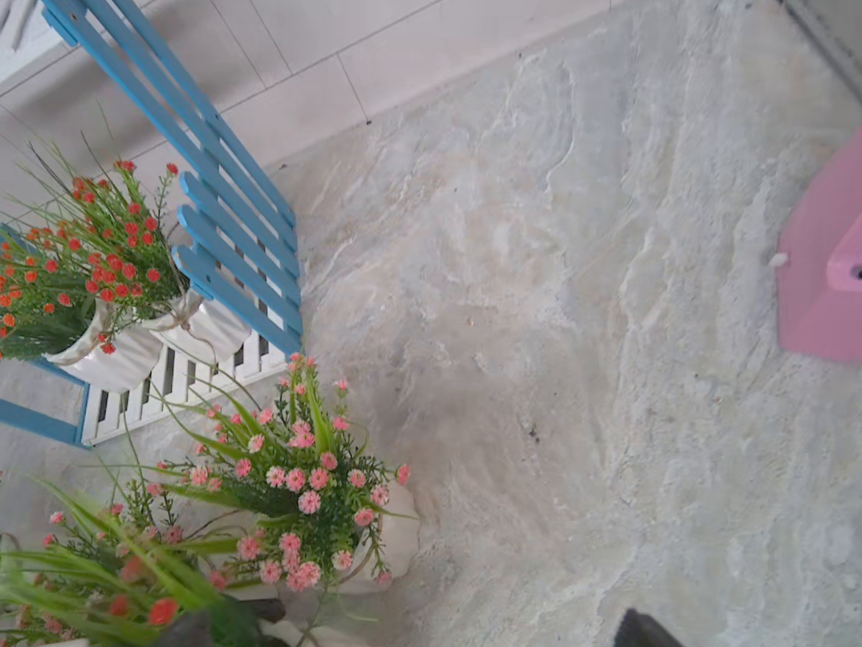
**Gripper needs to go left or right to reach the white ribbed pot at pixel <203, 330>?**
left

**Determine if the end effector, advanced 30 inches along its pointing direction, would still be short of the white ribbed pot at pixel <203, 330>.**
nope

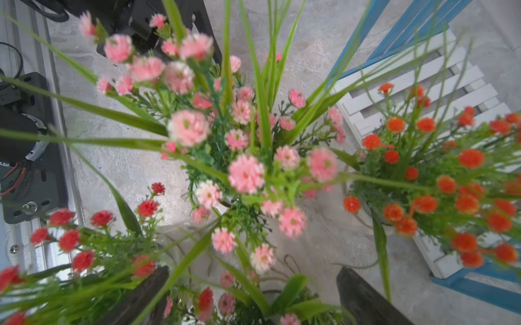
**Gripper needs to go left or right to reach the pink blossom at pixel <188, 125>?**
left

